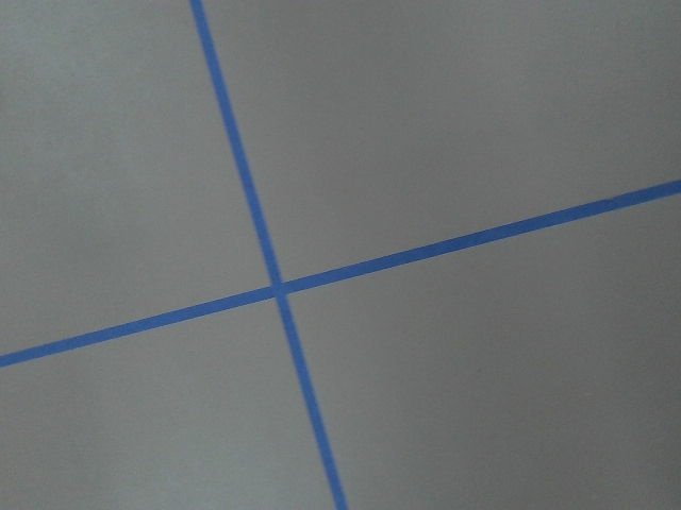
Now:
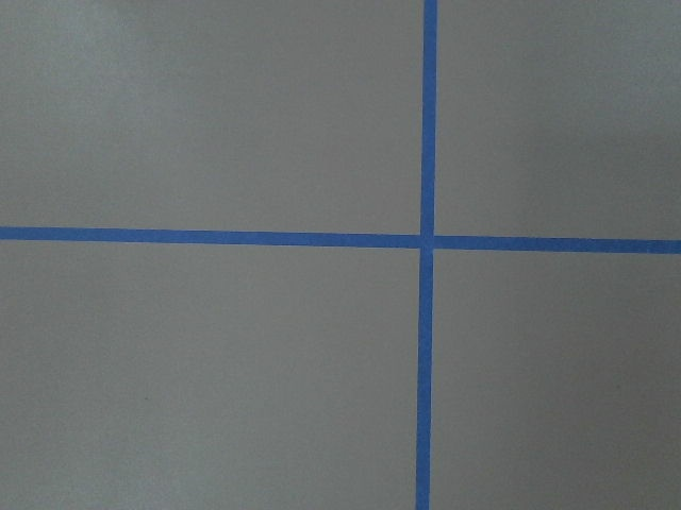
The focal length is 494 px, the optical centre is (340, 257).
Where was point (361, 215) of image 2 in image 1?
[216, 282]
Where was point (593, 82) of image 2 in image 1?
[380, 107]
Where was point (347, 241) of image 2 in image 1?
[212, 308]
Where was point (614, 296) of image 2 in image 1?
[452, 293]
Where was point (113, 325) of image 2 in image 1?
[47, 429]
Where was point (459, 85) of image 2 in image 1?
[265, 145]
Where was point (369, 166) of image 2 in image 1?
[211, 238]
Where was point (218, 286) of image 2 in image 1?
[119, 375]
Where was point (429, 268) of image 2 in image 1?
[287, 312]
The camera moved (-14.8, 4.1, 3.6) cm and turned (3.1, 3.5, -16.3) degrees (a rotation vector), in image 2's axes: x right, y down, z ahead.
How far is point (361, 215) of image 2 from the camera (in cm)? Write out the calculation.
Match in image 1: (216, 282)
Lens distortion: small
Corrected for the turn = (216, 282) rotated by (-3.1, -3.5, 16.3) degrees = (178, 268)
Parallax in x = 178 - 361 = -183 px
Pixels from centre = 178 - 340 = -162 px
Depth = (focal length * move right - pixels from centre * move ahead) / parallax = (494 * (-14.8) - (-162) * 3.6) / (-183) = (-7311.2 - (-583.2)) / (-183) = -6728 / (-183) = 36.8 cm
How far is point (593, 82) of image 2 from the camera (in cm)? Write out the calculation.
Match in image 1: (380, 107)
Lens distortion: small
Corrected for the turn = (380, 107) rotated by (-3.1, -3.5, 16.3) degrees = (386, 149)
Parallax in x = 386 - 593 = -207 px
Pixels from centre = 386 - 340 = 46 px
Depth = (focal length * move right - pixels from centre * move ahead) / parallax = (494 * (-14.8) - 46 * 3.6) / (-207) = (-7311.2 - 165.6) / (-207) = -7476.8 / (-207) = 36.1 cm
